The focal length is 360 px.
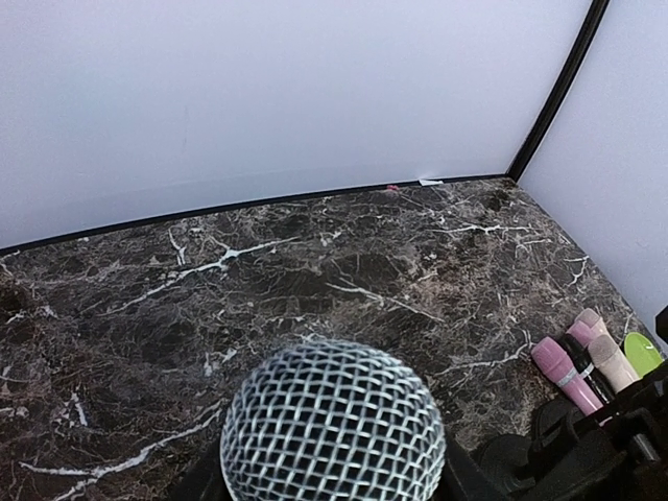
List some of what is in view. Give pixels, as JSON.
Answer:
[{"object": "silver wire-mesh grille", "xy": [332, 423]}]

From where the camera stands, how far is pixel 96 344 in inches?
13.07

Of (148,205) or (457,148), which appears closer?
(148,205)

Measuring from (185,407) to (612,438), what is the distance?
347 mm

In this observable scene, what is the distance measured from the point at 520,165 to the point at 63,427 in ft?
3.554

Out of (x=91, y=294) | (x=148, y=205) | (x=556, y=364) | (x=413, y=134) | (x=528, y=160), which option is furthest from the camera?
(x=528, y=160)

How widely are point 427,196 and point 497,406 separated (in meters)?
0.418

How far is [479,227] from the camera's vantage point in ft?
2.119

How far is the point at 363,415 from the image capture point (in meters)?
0.062

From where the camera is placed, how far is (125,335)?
13.79 inches

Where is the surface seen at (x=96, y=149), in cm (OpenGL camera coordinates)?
(-29.4, 13.1, -38.4)

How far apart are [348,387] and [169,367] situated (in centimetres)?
33.6

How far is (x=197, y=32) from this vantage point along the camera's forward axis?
1.132 feet

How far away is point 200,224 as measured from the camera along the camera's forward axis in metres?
0.492

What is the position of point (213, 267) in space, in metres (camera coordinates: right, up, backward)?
(-0.144, -0.020, -0.446)

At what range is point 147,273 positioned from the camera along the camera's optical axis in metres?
0.414

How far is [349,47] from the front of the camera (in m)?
0.447

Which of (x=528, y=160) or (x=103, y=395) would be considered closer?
(x=103, y=395)
